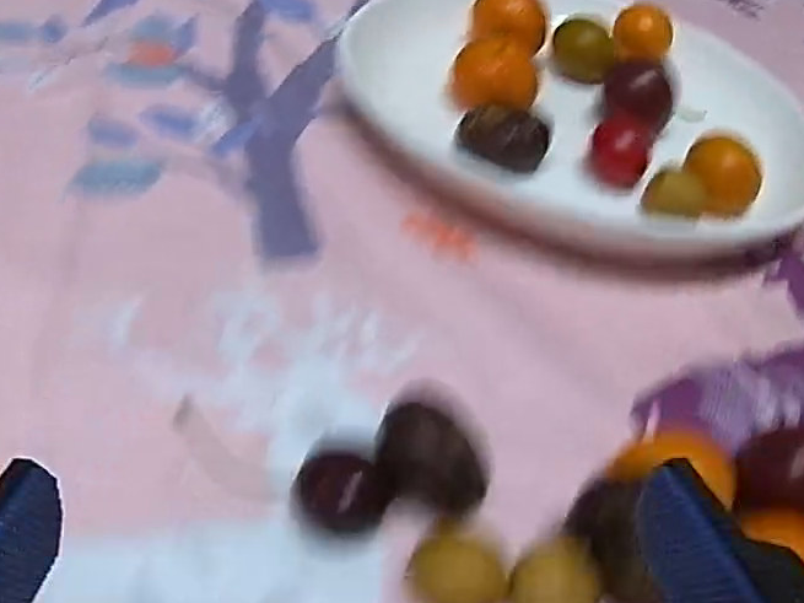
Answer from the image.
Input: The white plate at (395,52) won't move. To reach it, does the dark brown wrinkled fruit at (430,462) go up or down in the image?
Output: up
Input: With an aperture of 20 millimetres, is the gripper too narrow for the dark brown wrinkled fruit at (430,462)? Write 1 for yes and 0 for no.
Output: 1
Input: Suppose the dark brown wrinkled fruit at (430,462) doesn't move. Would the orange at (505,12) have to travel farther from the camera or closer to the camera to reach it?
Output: closer
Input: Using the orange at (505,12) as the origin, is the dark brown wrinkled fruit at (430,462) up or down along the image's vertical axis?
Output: down
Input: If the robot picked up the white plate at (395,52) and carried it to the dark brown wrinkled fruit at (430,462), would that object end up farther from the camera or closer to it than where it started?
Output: closer
